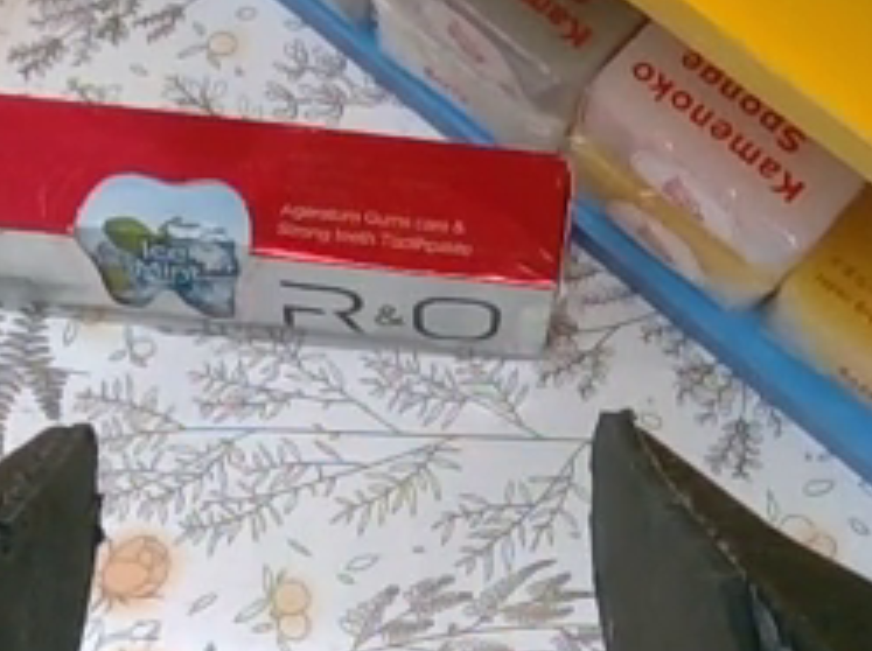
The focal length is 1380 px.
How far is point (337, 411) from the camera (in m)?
0.40
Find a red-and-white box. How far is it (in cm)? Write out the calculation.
Pixel: (29, 201)
Endpoints: (217, 320), (239, 122)
Span in the image = sqrt((239 - 217)^2 + (320 - 122)^2) = 199 px
Physical span ≈ 5.7 cm
Depth = focal length * physical span / span in the image = 1380 * 5.7 / 199 = 39.5 cm
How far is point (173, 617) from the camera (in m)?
0.38
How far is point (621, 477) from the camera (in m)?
0.13
